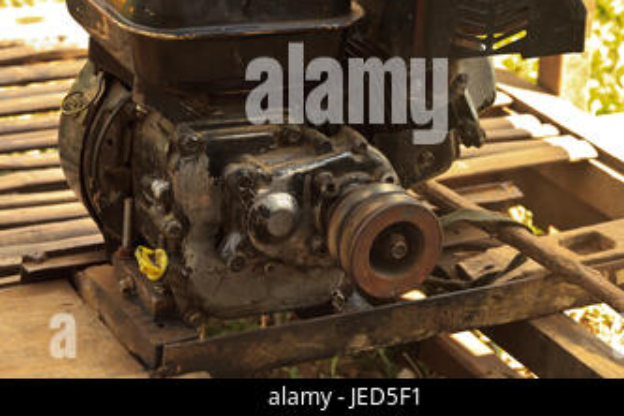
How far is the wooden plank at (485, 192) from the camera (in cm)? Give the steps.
Endpoints: (463, 197), (521, 190)
True size ≈ 15.1 cm
Size in pixels = √((521 − 463)² + (197 − 190)²) = 58 px
Focal length ≈ 1400 px
Depth = focal length × true size ÷ size in pixels = 1400 × 15.1 ÷ 58 = 364.5 cm
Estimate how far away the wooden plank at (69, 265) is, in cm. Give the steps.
Endpoints: (20, 273), (107, 258)
True size ≈ 19.4 cm
Size in pixels = √((107 − 20)² + (273 − 258)²) = 88 px
Depth = focal length × true size ÷ size in pixels = 1400 × 19.4 ÷ 88 = 308.6 cm
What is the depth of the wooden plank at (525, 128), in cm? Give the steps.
Endpoints: (486, 134), (556, 129)
True size ≈ 20.4 cm
Size in pixels = √((556 − 486)² + (134 − 129)²) = 70 px
Depth = focal length × true size ÷ size in pixels = 1400 × 20.4 ÷ 70 = 408.0 cm
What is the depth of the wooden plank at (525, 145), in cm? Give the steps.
Endpoints: (463, 152), (595, 152)
True size ≈ 36.8 cm
Size in pixels = 595 − 463 = 132 px
Depth = focal length × true size ÷ size in pixels = 1400 × 36.8 ÷ 132 = 390.3 cm
